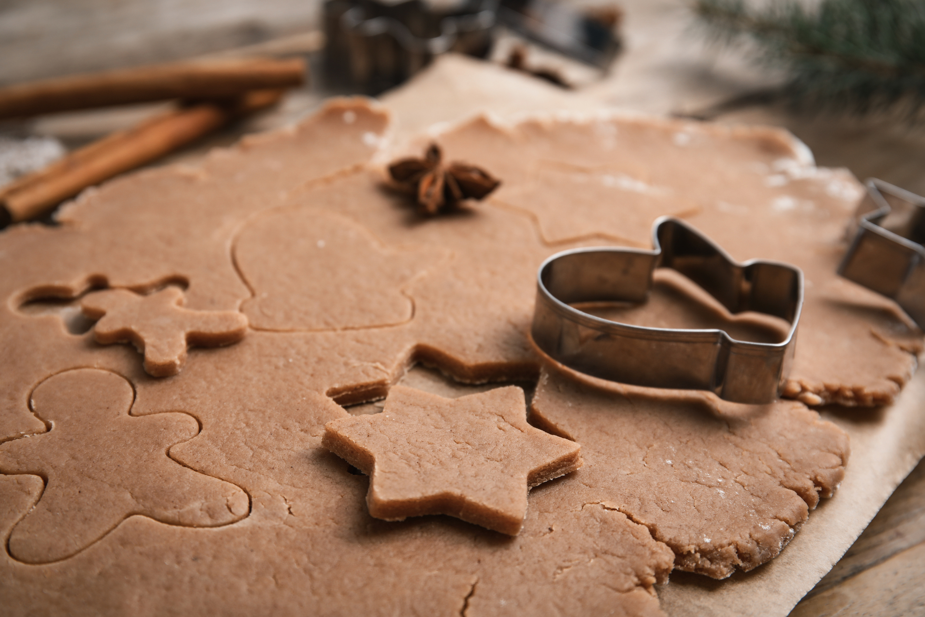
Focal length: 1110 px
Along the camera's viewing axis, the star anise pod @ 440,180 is 13.6 inches out.
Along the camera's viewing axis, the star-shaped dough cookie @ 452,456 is 10.0 inches out.
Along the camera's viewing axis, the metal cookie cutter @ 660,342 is 10.7 inches out.
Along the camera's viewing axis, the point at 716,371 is 10.8 inches out.
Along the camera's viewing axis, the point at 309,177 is 14.2 inches out.
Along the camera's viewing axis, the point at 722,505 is 10.0 inches out.
